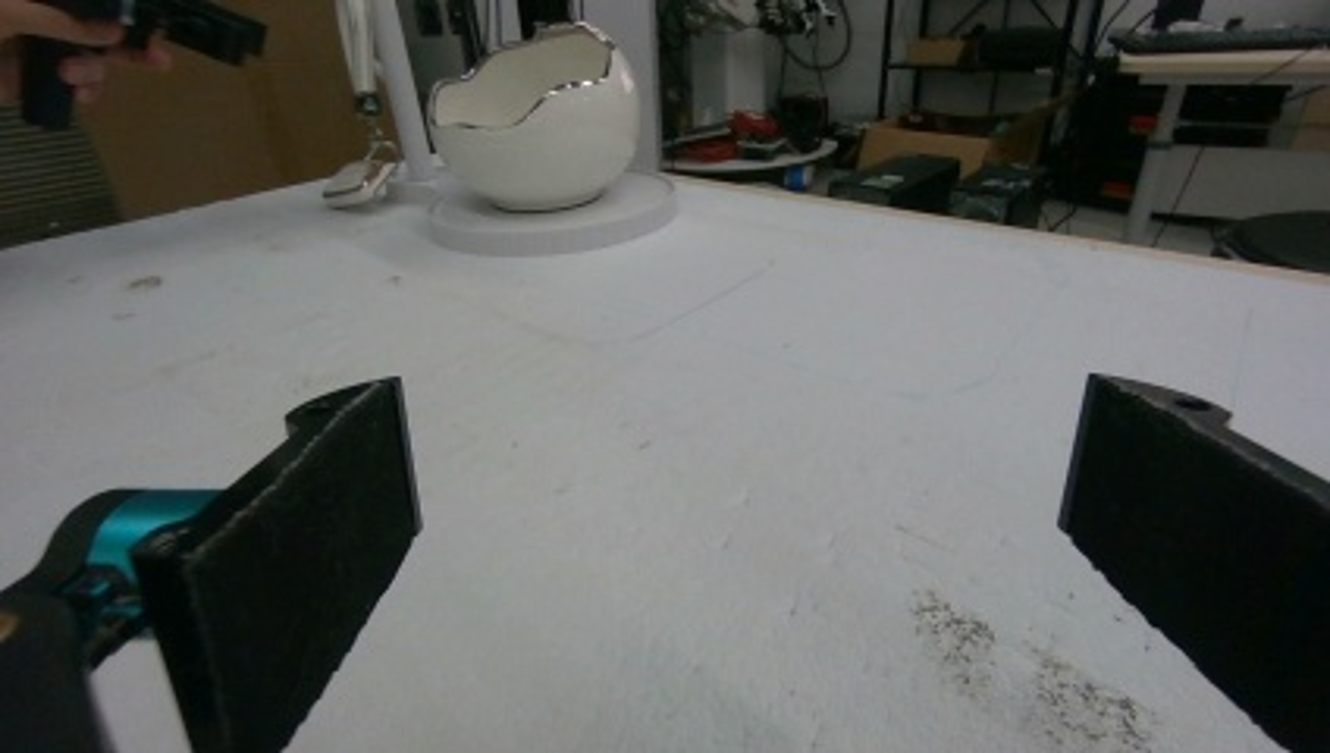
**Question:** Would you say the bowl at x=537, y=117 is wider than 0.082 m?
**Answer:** yes

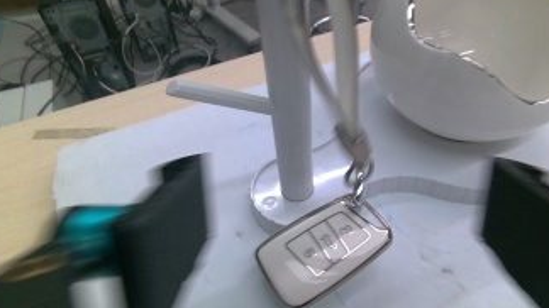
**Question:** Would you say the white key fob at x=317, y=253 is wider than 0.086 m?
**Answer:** no

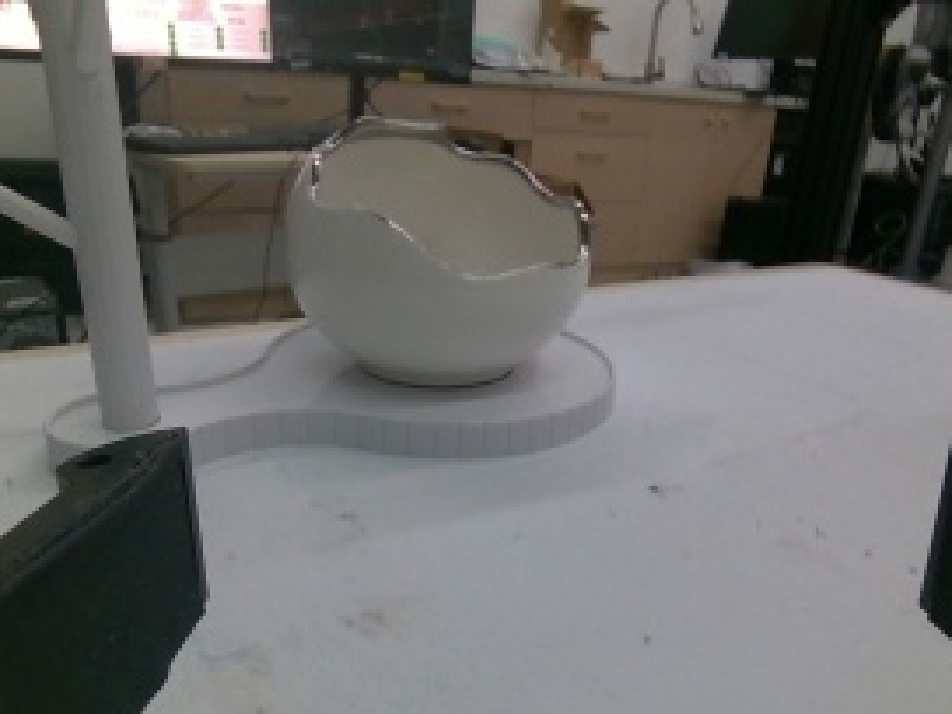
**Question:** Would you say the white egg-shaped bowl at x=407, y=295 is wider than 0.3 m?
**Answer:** no

